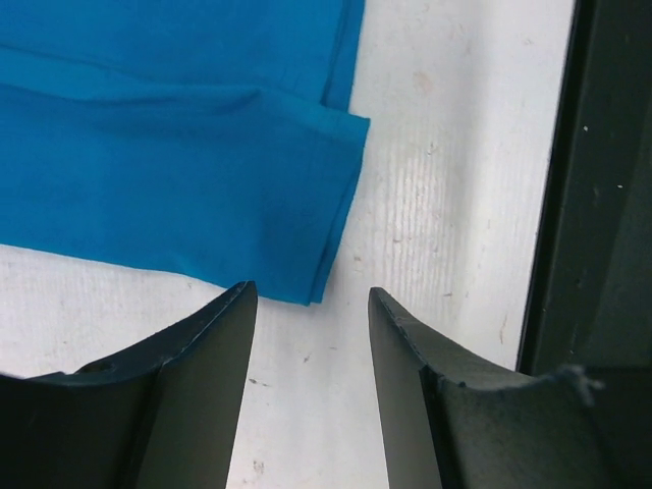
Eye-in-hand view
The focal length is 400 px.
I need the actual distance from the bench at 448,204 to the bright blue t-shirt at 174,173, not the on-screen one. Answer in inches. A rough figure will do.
approximately 5 in

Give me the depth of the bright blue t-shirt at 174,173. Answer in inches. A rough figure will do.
approximately 7 in

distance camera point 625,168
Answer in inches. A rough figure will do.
approximately 8 in

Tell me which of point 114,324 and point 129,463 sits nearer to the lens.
point 129,463

